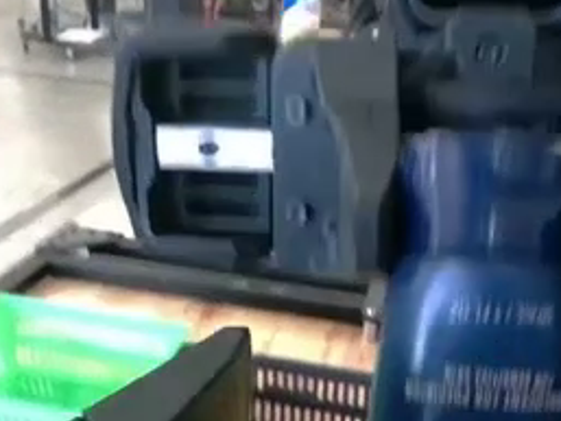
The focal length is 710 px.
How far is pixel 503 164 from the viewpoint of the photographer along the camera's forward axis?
105 mm

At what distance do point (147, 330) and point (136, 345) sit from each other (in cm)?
1.5

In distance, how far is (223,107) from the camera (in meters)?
0.184

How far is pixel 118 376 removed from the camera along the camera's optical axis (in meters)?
0.523

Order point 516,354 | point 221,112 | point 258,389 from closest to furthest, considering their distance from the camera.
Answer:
1. point 516,354
2. point 221,112
3. point 258,389

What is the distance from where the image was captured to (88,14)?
5.521 m

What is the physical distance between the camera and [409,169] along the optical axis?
0.113 meters

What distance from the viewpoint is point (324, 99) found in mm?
151

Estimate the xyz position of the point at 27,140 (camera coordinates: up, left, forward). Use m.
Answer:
(0.382, 1.396, 4.155)

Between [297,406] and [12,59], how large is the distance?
561.8cm

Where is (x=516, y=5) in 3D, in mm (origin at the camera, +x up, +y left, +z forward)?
(53, -62, 182)

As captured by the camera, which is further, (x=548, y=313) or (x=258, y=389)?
(x=258, y=389)

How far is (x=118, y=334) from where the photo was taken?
0.519 m

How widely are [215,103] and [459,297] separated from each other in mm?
101

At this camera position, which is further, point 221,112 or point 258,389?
point 258,389

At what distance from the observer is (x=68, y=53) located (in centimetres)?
579.1

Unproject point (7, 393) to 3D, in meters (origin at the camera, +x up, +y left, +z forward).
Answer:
(-0.133, 0.195, 0.527)

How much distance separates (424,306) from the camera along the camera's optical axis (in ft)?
0.339

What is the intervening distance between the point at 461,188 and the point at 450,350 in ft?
0.080

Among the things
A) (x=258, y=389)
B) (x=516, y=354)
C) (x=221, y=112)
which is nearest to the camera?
(x=516, y=354)

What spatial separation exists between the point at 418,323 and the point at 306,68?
3.05 inches
